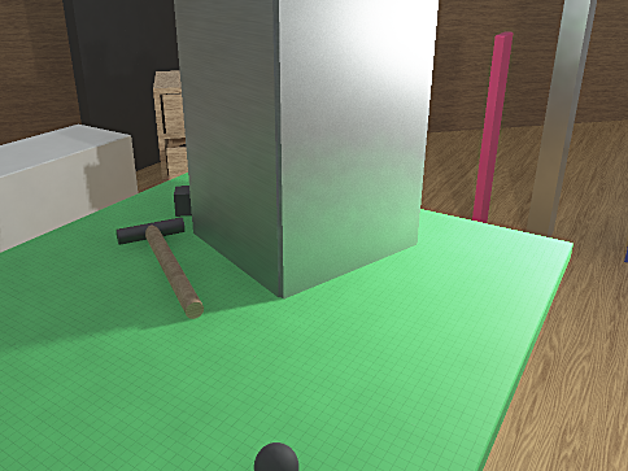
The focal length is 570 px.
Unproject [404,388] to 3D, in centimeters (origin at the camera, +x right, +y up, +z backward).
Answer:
(9.8, -16.5, -63.4)

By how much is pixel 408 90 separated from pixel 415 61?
40 millimetres

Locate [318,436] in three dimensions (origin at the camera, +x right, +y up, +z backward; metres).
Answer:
(0.004, -0.196, -0.571)

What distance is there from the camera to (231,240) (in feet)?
2.816

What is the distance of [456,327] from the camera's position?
73.6 centimetres

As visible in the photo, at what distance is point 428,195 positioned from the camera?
2854mm

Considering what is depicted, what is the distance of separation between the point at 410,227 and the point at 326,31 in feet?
1.189

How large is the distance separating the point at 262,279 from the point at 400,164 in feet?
0.865

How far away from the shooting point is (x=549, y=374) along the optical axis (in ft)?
5.480

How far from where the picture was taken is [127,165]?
7.065 ft

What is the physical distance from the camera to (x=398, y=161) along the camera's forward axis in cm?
83.7

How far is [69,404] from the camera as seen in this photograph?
0.602m

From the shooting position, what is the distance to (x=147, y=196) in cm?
111.2

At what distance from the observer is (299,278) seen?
792 mm

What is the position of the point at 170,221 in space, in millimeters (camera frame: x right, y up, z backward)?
(-242, 25, -949)
